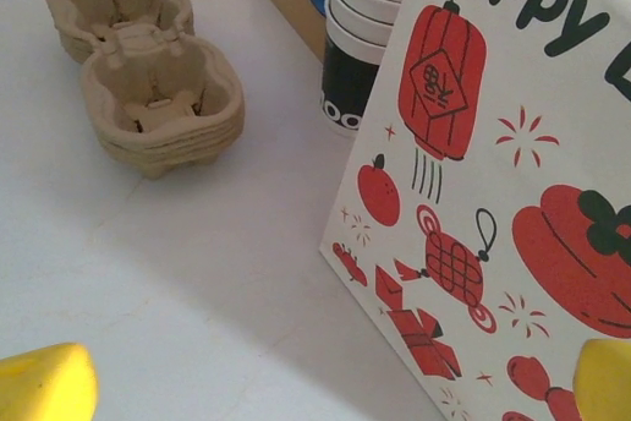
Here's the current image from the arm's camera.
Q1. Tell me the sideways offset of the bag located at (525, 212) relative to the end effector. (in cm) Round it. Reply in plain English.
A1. Laterally, the bag located at (525, 212) lies away from the gripper tips by 7 centimeters to the right.

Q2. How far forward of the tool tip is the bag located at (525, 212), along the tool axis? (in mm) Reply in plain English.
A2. The axial distance from the jaws to the bag located at (525, 212) is 85 millimeters.

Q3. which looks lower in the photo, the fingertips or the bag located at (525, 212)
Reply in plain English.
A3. The fingertips are lower in the photo.

